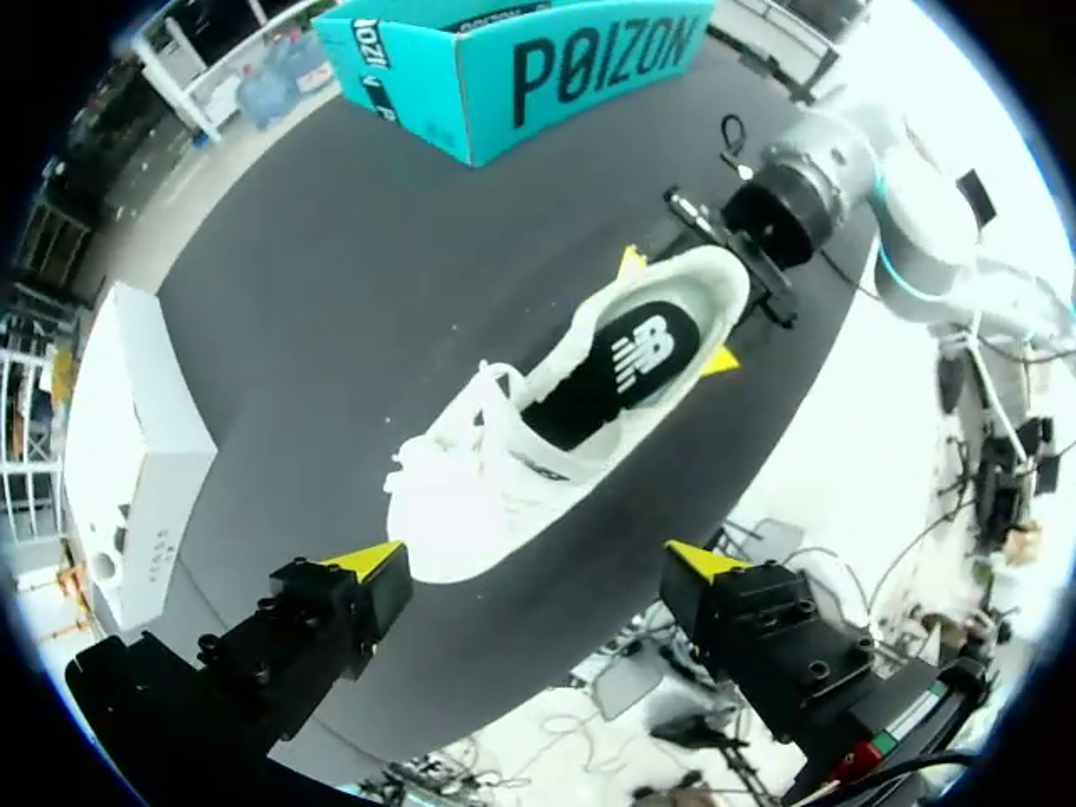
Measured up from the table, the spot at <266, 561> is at 0.0 cm.
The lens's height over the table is 27.3 cm.
